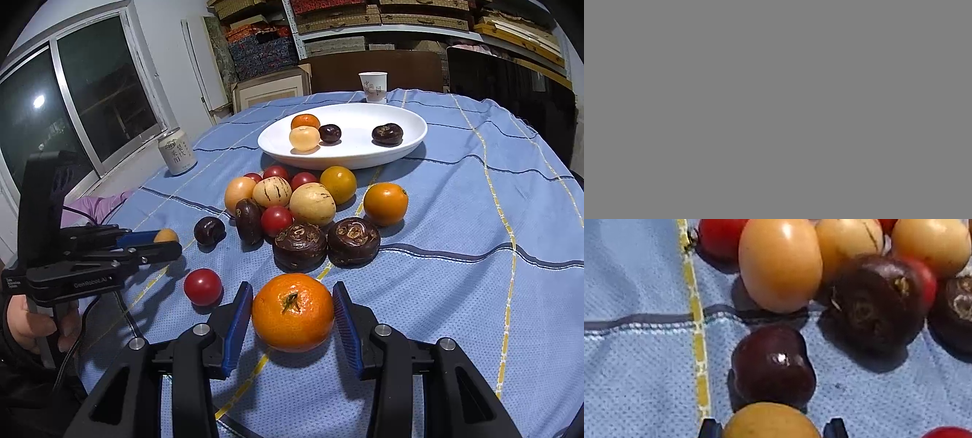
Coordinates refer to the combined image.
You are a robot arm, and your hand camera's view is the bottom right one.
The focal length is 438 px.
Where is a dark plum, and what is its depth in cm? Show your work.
Pixel: (774, 366)
Opposite edges: (731, 361), (813, 369)
Span in the image = √((813 − 731)² + (369 − 361)²) = 82 px
Actual span ≈ 2.9 cm
Distance from the camera = focal length × actual span / span in the image = 438 × 2.9 / 82 = 15.5 cm
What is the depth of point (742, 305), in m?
0.195
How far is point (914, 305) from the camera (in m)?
0.163
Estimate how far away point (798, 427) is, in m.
0.111
